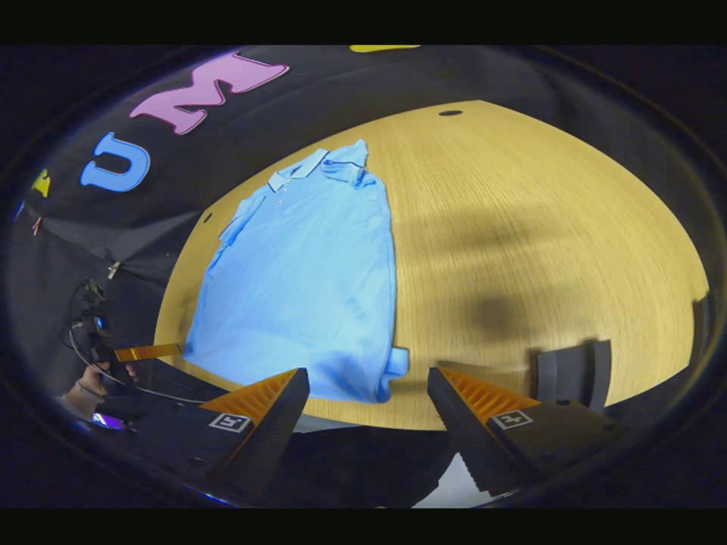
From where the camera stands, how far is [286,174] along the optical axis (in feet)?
1.58

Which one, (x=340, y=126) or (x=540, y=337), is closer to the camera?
(x=540, y=337)

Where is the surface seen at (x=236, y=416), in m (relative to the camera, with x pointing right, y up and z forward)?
(-0.054, -0.067, 0.064)

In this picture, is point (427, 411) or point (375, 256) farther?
point (375, 256)

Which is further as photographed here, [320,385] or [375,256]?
[375,256]

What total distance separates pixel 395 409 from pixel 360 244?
0.20 meters

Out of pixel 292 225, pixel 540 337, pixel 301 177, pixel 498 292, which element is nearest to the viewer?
pixel 540 337

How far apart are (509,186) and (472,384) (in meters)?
0.25

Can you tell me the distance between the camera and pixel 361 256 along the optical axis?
25.3 cm

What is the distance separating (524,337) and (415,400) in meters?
0.11

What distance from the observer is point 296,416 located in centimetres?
10.5

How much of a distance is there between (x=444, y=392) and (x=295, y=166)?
1.865 ft

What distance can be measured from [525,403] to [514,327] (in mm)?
98

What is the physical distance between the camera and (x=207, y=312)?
1.164 ft

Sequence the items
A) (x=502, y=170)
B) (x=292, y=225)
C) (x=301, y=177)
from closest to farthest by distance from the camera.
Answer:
(x=502, y=170) < (x=292, y=225) < (x=301, y=177)

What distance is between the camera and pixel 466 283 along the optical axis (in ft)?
0.63

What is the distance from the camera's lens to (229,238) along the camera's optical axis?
426mm

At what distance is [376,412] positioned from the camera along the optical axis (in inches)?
6.61

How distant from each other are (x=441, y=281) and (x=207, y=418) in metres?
0.21

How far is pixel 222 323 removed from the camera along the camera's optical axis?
313 millimetres

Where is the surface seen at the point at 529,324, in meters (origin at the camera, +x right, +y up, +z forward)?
(0.141, -0.046, 0.148)

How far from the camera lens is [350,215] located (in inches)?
11.69

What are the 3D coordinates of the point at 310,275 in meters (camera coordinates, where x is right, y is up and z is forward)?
(-0.064, -0.003, 0.273)
